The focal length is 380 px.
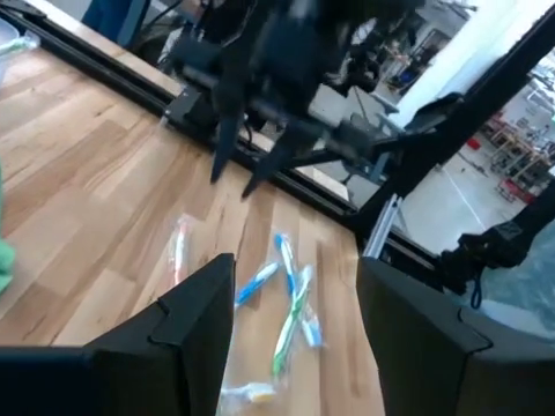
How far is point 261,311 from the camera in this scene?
0.449 m

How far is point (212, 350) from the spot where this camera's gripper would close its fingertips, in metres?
0.038

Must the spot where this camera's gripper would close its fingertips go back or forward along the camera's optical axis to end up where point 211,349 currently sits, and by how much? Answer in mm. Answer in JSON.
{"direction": "back", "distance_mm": 32}

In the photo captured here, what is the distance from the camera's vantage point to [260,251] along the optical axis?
534 millimetres

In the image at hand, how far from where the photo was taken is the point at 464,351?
5.8cm

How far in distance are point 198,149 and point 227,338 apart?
0.578 m

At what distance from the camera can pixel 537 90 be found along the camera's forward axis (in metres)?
4.682

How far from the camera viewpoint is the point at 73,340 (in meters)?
0.302

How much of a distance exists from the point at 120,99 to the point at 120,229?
298 millimetres

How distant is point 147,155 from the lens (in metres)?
0.547

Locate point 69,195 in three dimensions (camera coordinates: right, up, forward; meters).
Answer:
(-0.234, 0.014, 0.409)

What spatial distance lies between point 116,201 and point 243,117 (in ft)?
0.716

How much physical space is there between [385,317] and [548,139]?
5750 millimetres

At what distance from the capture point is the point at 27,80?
0.511 meters

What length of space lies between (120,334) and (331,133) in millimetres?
277

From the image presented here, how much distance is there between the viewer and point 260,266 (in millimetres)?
510

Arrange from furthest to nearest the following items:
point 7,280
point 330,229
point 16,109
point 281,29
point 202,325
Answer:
point 330,229
point 16,109
point 7,280
point 281,29
point 202,325

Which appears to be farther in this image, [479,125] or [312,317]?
[479,125]

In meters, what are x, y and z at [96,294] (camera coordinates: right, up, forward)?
(-0.171, -0.081, 0.343)

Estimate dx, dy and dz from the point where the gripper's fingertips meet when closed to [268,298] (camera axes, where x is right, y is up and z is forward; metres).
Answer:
(-0.017, -0.094, 0.361)

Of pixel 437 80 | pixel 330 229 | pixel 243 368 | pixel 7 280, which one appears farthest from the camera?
pixel 437 80

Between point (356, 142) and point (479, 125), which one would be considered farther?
point (479, 125)

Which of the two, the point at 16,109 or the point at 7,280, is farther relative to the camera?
the point at 16,109

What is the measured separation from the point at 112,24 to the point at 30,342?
5.496 feet

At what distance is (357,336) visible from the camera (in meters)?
0.517

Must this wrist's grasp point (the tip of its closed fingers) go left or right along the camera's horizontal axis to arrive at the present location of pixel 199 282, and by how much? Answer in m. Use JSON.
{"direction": "left", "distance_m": 0.023}

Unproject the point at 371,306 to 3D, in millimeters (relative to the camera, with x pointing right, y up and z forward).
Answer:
(23, -24, 91)
